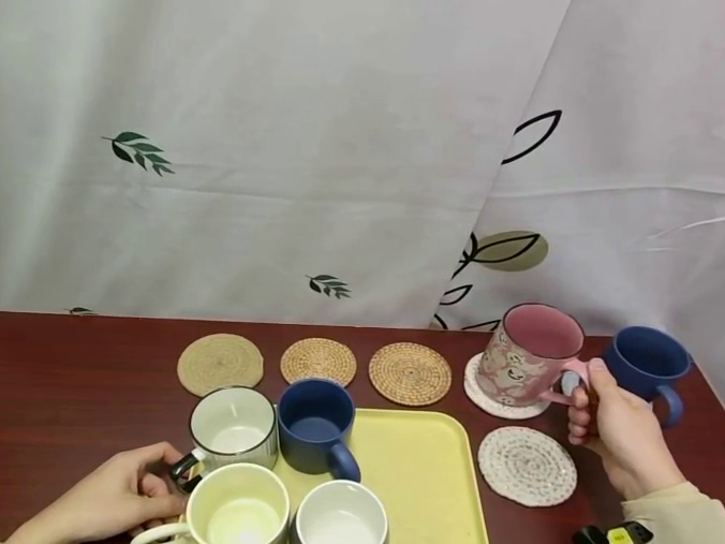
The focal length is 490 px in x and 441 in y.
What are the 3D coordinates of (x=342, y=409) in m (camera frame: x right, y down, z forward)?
(-0.020, 0.159, 0.502)

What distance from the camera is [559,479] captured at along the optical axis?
539 millimetres

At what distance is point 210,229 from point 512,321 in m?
0.354

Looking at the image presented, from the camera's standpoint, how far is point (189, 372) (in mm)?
592

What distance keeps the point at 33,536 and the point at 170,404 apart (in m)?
0.208

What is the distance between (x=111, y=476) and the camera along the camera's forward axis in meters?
0.420

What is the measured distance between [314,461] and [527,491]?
23.1 cm

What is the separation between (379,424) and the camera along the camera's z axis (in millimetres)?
571

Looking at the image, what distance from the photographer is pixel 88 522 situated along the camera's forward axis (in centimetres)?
38.4

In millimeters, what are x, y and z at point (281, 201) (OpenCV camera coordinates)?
(-87, -83, 531)

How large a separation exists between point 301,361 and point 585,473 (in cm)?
35.3

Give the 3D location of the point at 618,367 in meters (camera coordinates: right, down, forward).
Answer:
(0.283, 0.119, 0.573)

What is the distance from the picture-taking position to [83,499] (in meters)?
0.395

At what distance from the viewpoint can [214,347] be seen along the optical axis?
0.626m

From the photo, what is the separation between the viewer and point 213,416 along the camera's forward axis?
1.521 ft

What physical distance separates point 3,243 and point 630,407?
0.696 meters

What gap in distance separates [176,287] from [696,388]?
669 millimetres

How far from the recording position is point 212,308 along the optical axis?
25.90 inches

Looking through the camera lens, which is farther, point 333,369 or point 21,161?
point 333,369
